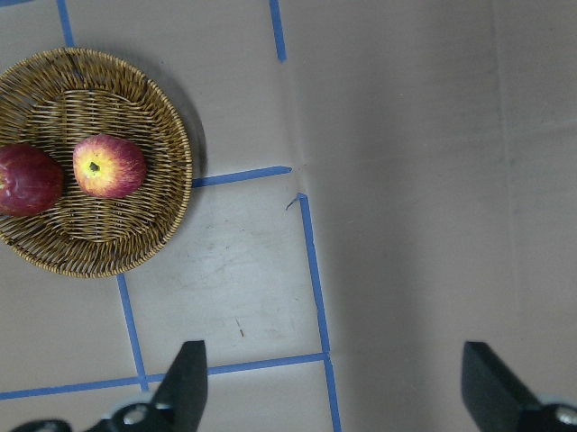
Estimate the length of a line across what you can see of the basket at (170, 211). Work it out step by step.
Real size: about 24.7 cm
Edges: (96, 51), (96, 276)
Apparent size = 276 - 51 = 225 px
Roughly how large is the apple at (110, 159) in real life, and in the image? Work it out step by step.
Real size: about 6.6 cm
Edges: (110, 136), (110, 198)
Apparent size = 198 - 136 = 62 px
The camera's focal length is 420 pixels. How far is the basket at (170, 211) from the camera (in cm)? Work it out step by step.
Depth = focal length * real size / apparent size = 420 * 24.7 / 225 = 46.1 cm
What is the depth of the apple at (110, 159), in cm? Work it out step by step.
Depth = focal length * real size / apparent size = 420 * 6.6 / 62 = 44.7 cm
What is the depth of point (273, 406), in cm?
54.0
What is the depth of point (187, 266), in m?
0.513
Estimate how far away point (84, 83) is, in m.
0.470
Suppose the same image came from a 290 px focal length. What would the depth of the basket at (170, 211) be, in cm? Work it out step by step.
Depth = focal length * real size / apparent size = 290 * 24.7 / 225 = 31.8 cm
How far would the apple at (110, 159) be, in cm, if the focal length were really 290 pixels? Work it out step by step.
Depth = focal length * real size / apparent size = 290 * 6.6 / 62 = 30.9 cm
